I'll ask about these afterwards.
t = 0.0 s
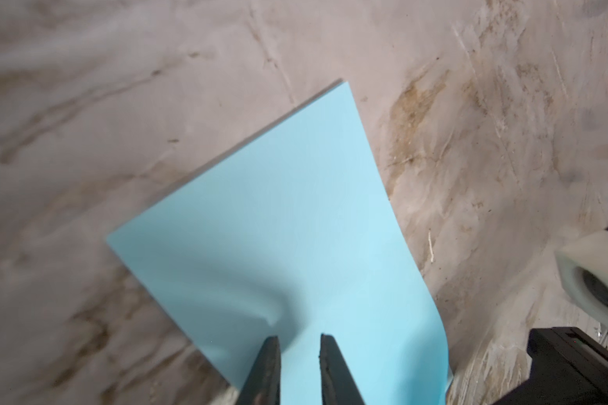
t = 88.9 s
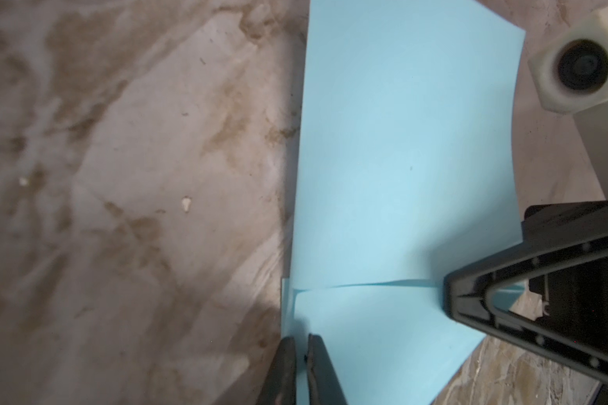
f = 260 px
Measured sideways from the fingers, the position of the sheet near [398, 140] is 1.5 inches right.
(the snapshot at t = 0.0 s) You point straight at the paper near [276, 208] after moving 0.3 inches left and 1.7 inches up.
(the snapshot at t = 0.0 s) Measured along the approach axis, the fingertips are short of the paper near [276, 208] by 1.0 inches.
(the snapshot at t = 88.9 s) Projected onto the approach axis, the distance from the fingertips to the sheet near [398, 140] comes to 1.5 inches.
